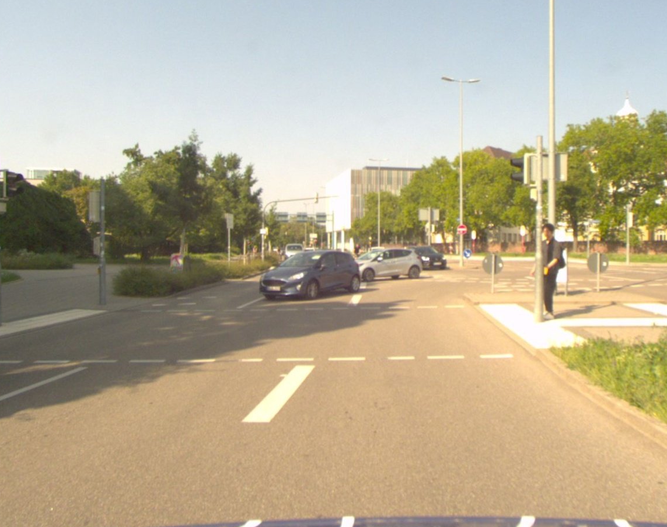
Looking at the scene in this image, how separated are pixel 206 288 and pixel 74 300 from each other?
514 cm

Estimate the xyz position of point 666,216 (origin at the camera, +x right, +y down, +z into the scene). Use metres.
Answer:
(39.34, -5.57, 61.25)

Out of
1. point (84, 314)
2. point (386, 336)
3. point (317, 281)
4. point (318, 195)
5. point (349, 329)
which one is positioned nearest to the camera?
point (386, 336)

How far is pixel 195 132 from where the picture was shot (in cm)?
2108

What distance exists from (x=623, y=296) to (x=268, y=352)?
35.2 feet

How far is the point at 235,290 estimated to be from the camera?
68.5 ft

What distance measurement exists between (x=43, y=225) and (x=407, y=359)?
131 feet

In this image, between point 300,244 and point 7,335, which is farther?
point 300,244

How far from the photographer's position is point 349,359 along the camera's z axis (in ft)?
25.9

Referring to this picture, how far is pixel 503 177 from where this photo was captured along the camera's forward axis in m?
78.9

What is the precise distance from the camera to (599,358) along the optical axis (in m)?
6.40

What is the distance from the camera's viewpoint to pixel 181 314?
1388 cm

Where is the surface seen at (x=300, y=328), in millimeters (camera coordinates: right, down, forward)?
(-650, 1331, 11033)

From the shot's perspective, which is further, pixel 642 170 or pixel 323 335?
pixel 642 170

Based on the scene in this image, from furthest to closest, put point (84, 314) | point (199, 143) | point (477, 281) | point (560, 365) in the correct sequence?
point (477, 281) > point (199, 143) > point (84, 314) > point (560, 365)

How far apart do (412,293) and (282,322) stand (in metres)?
6.79

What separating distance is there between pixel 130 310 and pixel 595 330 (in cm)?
1161

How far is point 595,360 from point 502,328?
12.1 ft

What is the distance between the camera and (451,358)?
25.3 feet

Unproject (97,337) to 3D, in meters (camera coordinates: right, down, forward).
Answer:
(-4.59, 1.44, 10.59)

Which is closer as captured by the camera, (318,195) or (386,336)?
(386,336)

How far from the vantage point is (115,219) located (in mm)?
37438

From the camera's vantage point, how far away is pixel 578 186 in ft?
182
